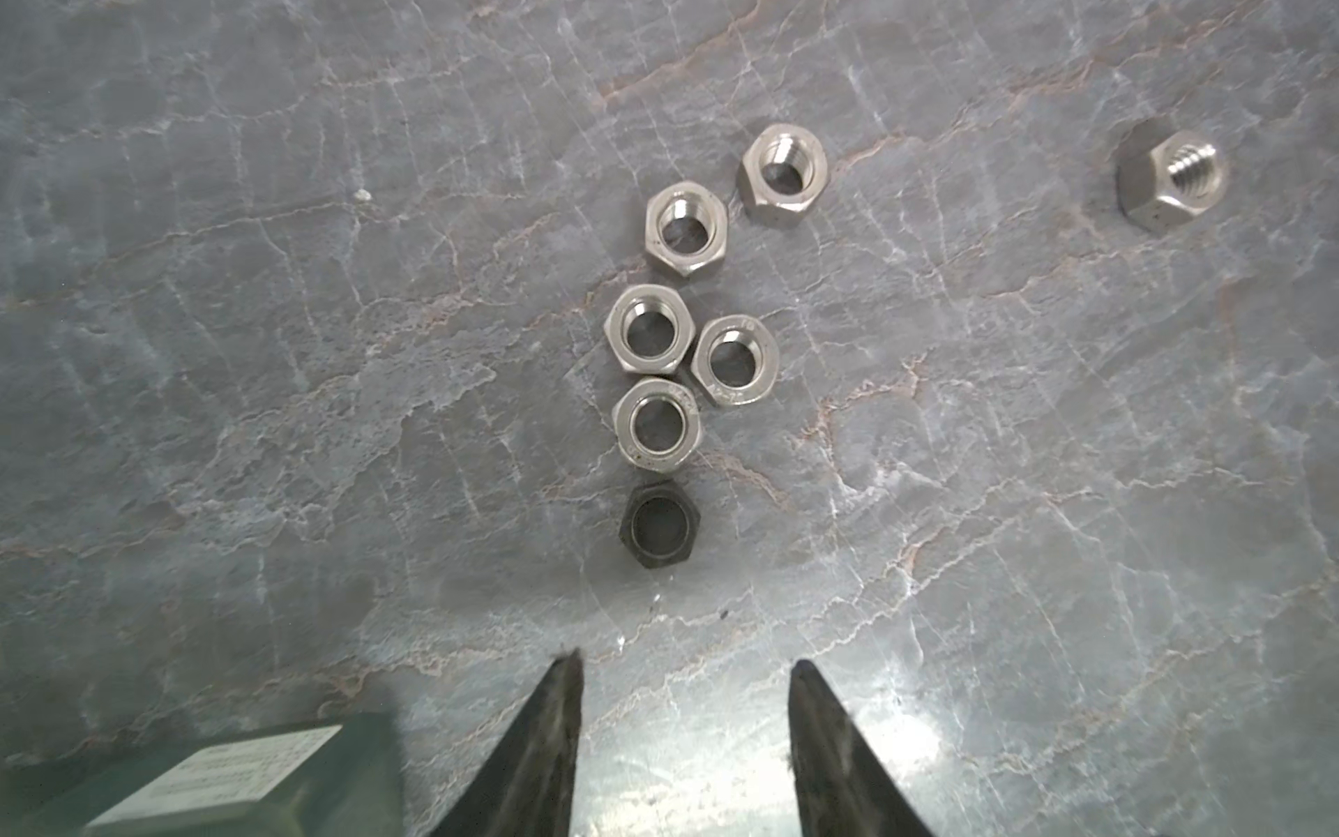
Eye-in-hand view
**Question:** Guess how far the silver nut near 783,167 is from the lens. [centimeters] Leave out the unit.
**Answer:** 14.4

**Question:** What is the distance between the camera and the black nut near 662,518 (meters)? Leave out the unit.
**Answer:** 0.132

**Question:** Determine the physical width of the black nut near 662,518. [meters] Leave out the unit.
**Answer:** 0.021

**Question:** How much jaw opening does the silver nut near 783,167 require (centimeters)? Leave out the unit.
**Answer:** 2.4

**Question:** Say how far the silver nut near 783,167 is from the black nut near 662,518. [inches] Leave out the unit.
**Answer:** 4.2

